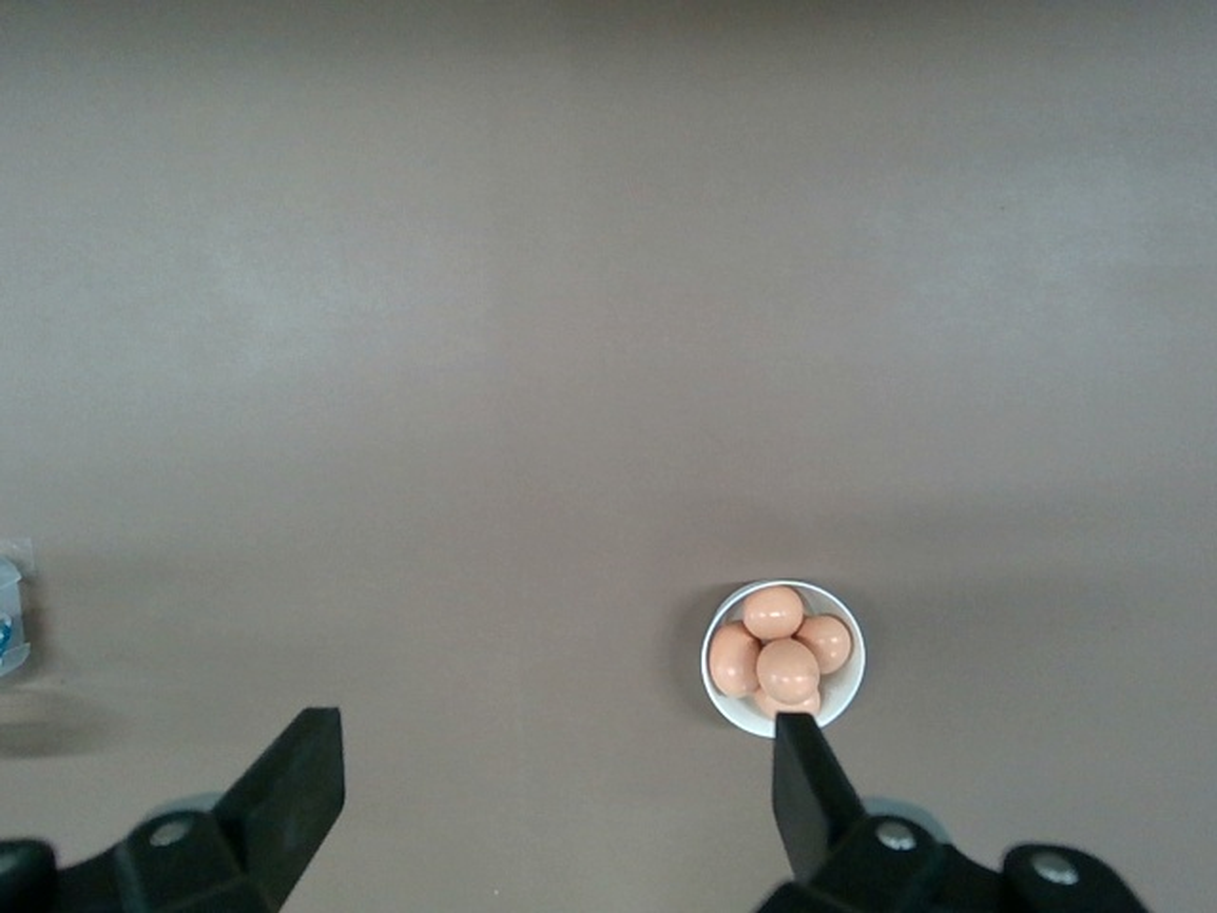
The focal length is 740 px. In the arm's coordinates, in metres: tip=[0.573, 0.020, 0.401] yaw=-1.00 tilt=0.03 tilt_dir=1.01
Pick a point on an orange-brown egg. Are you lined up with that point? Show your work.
Orange-brown egg: pixel (733, 647)
Where the gripper would land: (600, 491)
Gap right in the picture ≈ 0.095 m
Gap up in the picture ≈ -0.108 m
Picture right, in the arm's axes = (cos(yaw), sin(yaw)) = (cos(-1.00), sin(-1.00)) = (0.540, -0.841)
Picture up, in the arm's axes = (-sin(yaw), cos(yaw)) = (0.841, 0.540)
Move = gap right · picture right + gap up · picture up = 0.095 · (0.540, -0.841) + (-0.108) · (0.841, 0.540) = (-0.040, -0.138) m
Goal = tip + move = (0.573, 0.020) + (-0.040, -0.138) = (0.533, -0.118) m
Distance to move = √((-0.040)² + (-0.138)²) = 0.144 m
Lined up (within 0.02 m)? 0.144 ≥ 0.02, so no
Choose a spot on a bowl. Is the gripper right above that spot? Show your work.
Bowl: pixel (839, 685)
Where the gripper would land: (600, 491)
Gap right in the picture ≈ 0.175 m
Gap up in the picture ≈ -0.141 m
Picture right, in the arm's axes = (cos(yaw), sin(yaw)) = (cos(-1.00), sin(-1.00)) = (0.540, -0.841)
Picture up, in the arm's axes = (-sin(yaw), cos(yaw)) = (0.841, 0.540)
Move = gap right · picture right + gap up · picture up = 0.175 · (0.540, -0.841) + (-0.141) · (0.841, 0.540) = (-0.024, -0.223) m
Goal = tip + move = (0.573, 0.020) + (-0.024, -0.223) = (0.549, -0.203) m
Distance to move = √((-0.024)² + (-0.223)²) = 0.224 m
Lined up (within 0.02 m)? 0.224 ≥ 0.02, so no
